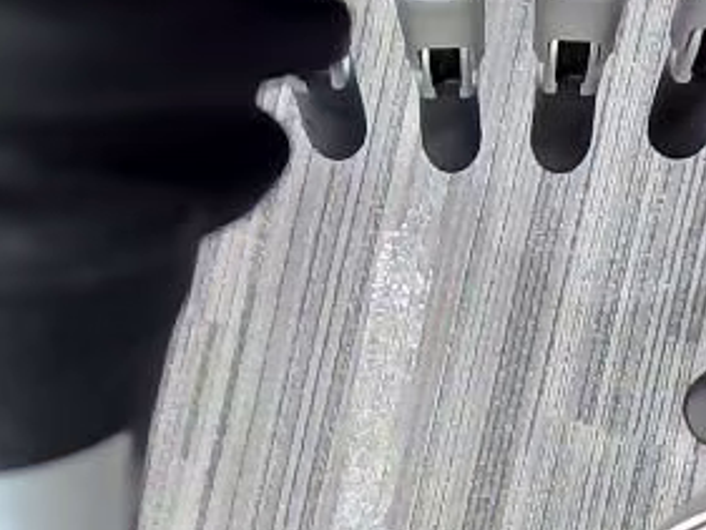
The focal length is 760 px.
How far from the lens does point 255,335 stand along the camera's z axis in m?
0.695

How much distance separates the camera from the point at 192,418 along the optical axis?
717mm

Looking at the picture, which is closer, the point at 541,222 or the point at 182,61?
the point at 182,61

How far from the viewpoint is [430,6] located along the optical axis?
0.430 feet

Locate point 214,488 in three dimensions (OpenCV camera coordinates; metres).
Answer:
(-0.124, 0.203, 0.701)

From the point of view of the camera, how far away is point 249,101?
0.208ft

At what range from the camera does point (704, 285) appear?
544mm

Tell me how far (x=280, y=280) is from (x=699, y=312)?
1.164 ft

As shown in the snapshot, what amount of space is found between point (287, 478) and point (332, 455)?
0.049 metres

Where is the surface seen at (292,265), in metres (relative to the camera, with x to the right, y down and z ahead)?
(-0.052, 0.000, 0.683)

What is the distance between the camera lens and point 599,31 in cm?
13.8

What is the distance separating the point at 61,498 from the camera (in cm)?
6.5

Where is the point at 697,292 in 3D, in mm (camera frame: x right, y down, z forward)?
(258, 21, 545)

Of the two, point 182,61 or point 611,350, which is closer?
point 182,61

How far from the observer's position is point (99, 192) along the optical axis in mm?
57

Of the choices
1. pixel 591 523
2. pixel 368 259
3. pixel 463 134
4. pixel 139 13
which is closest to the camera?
pixel 139 13

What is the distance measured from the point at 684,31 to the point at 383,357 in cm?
52.6

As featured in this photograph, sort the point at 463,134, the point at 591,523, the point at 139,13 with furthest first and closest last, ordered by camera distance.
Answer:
the point at 591,523, the point at 463,134, the point at 139,13

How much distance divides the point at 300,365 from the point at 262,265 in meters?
0.098

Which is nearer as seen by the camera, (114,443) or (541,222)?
(114,443)

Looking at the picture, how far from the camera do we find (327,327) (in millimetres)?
665

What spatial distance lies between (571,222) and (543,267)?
1.65 inches

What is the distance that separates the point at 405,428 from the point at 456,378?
0.200ft
